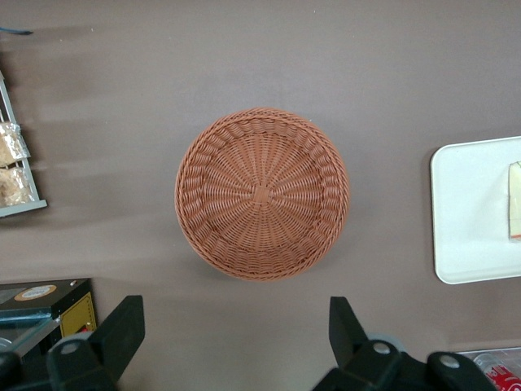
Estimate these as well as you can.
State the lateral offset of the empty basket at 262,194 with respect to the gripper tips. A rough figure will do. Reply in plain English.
About 14 mm right, I think.
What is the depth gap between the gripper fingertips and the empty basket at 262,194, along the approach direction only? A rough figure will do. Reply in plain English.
Something like 415 mm.
